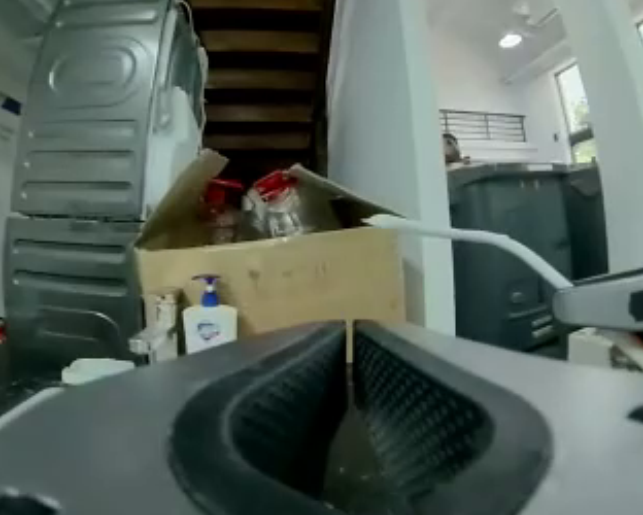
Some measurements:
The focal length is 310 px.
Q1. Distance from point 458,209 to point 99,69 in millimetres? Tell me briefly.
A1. ~1327 mm

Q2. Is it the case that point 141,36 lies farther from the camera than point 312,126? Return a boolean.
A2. False

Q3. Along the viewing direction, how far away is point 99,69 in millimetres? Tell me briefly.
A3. The camera is 749 mm from point 99,69.

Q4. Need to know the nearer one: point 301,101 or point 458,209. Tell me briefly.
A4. I'd say point 458,209.

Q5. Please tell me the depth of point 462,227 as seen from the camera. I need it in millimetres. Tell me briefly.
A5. About 1070 mm.

